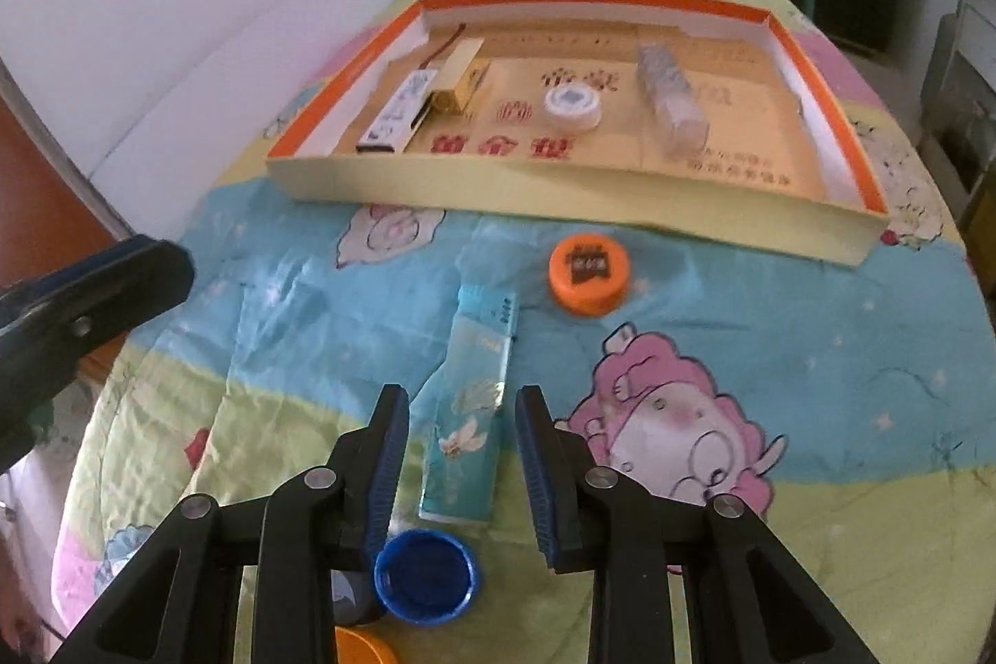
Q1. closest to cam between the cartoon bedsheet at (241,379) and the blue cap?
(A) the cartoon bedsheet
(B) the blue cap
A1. B

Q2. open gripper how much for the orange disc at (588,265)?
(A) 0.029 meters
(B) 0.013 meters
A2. A

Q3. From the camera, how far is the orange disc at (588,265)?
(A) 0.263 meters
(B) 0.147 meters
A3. B

